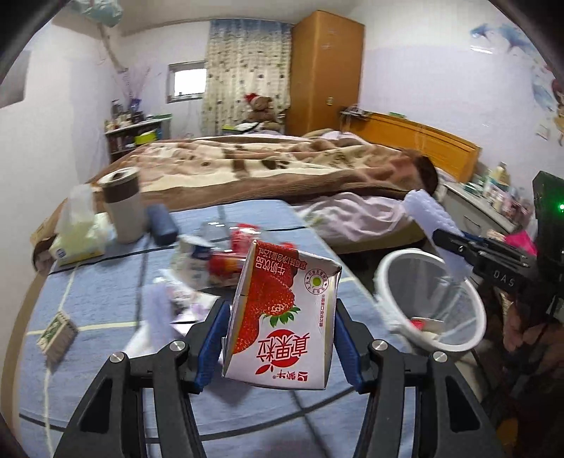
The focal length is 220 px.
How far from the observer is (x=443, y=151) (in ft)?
3.213

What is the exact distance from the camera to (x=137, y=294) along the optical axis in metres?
0.264

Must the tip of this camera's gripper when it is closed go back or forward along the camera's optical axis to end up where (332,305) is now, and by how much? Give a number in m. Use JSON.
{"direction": "back", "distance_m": 0.029}

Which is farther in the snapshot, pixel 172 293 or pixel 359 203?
pixel 359 203

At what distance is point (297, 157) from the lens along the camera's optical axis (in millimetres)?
1063

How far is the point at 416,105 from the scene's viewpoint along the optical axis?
1.149m

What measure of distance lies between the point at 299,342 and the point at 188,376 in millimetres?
50

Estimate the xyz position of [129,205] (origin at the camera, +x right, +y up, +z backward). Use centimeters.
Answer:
(-27.6, 7.7, -32.5)

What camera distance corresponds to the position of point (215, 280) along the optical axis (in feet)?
0.890

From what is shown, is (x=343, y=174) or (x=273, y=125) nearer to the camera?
(x=343, y=174)

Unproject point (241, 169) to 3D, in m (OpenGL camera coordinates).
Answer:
(-0.164, 0.335, -0.886)

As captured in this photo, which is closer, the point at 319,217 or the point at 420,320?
the point at 420,320

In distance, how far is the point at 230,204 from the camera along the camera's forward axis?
49.5 centimetres

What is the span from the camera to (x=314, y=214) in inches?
25.70

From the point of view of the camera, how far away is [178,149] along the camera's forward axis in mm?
1105

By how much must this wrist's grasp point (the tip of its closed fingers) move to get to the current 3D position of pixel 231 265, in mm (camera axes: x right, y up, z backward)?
(-61, 12, -138)

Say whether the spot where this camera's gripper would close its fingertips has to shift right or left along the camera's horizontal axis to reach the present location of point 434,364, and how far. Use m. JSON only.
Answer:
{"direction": "right", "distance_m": 0.057}

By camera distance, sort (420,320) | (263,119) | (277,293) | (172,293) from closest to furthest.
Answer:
(277,293) < (172,293) < (420,320) < (263,119)

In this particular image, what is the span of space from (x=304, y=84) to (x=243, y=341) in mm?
2407

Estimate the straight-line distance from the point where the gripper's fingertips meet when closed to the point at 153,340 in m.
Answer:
0.136

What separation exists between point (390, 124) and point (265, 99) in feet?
4.986

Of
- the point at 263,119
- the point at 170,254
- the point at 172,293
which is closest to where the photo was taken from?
the point at 172,293

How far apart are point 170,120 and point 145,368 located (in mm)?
2800

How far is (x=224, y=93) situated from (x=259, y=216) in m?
2.420

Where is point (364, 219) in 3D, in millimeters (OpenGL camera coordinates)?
(286, 95, -693)

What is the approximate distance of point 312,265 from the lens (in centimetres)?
10.9

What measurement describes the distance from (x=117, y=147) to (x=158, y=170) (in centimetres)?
170.0
